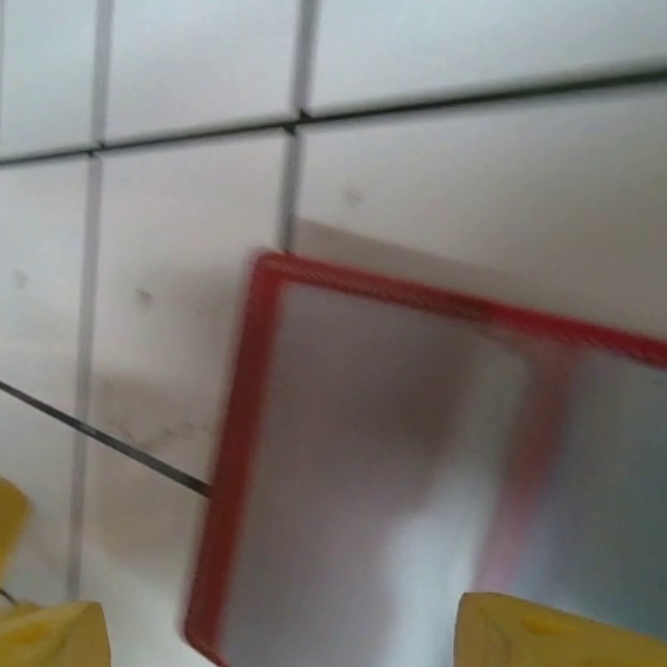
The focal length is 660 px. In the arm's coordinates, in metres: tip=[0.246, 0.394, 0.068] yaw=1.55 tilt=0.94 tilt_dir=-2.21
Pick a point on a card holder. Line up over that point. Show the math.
Card holder: pixel (398, 535)
Where the gripper would land: (478, 567)
Gap right in the image ≈ -0.018 m
Gap up in the image ≈ 0.004 m
Image right, in the arm's axes = (cos(yaw), sin(yaw)) = (cos(1.55), sin(1.55)) = (0.021, 1.000)
Image up, in the arm's axes = (-sin(yaw), cos(yaw)) = (-1.000, 0.021)
Move = gap right × image right + gap up × image up = -0.018 × (0.021, 1.000) + 0.004 × (-1.000, 0.021) = (-0.004, -0.018) m
Goal = tip + move = (0.246, 0.394) + (-0.004, -0.018) = (0.242, 0.376) m
Distance to move = √((-0.004)² + (-0.018)²) = 0.018 m
Lined up before the move (within 0.02 m)? 0.018 < 0.02, so yes
